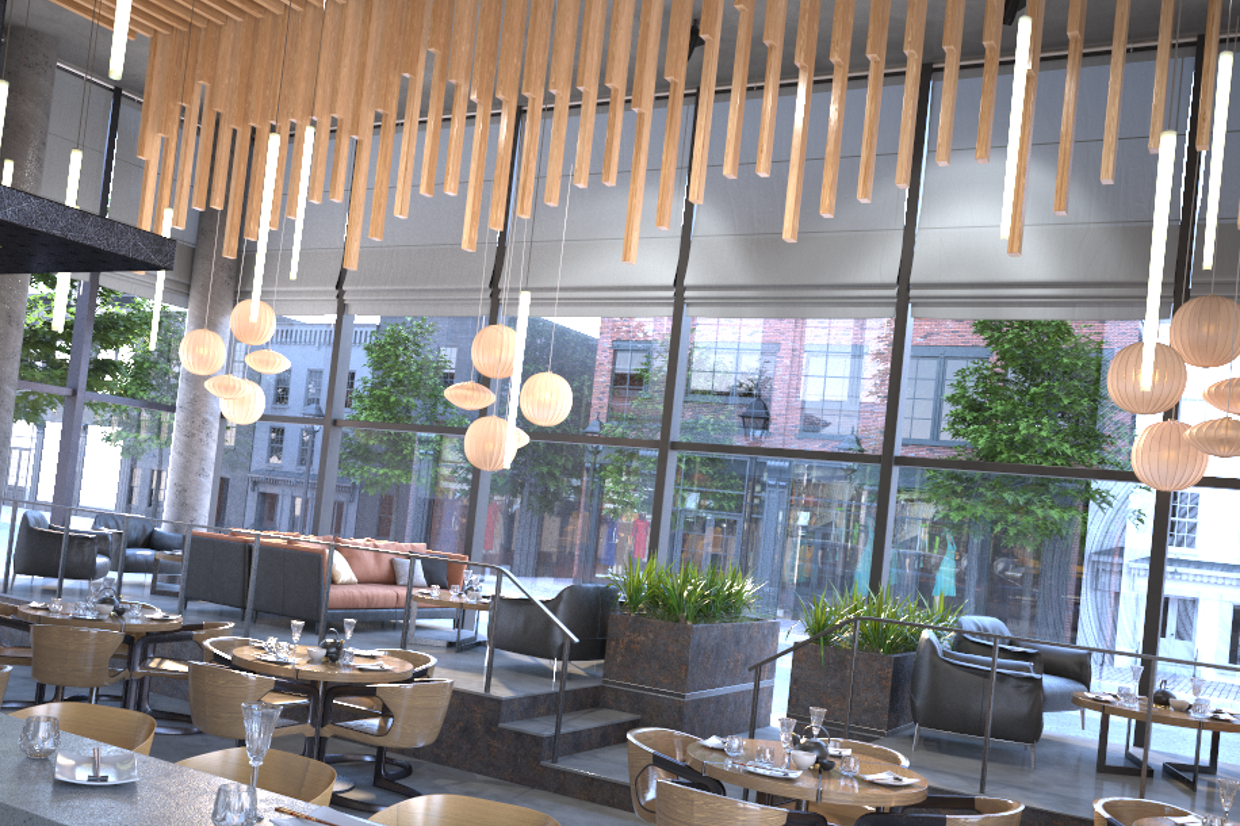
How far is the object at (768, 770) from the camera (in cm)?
524.4
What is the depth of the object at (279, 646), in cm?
754.3
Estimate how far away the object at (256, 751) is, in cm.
241.9
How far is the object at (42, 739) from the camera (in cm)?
273.4
